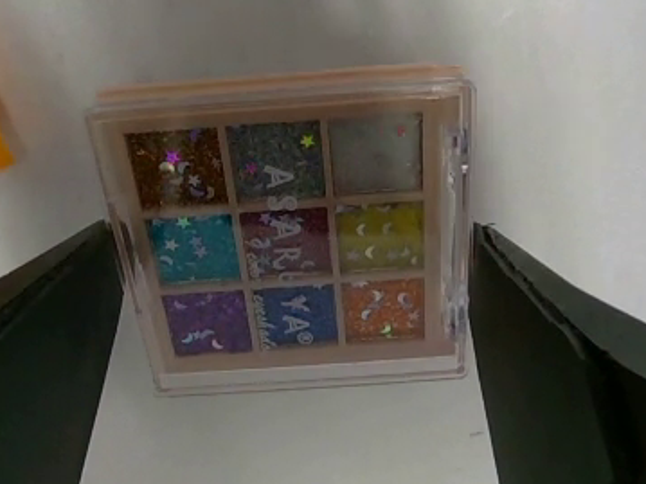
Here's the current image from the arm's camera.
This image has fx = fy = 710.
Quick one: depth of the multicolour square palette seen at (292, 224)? 14 centimetres.
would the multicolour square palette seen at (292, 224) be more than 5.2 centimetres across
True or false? True.
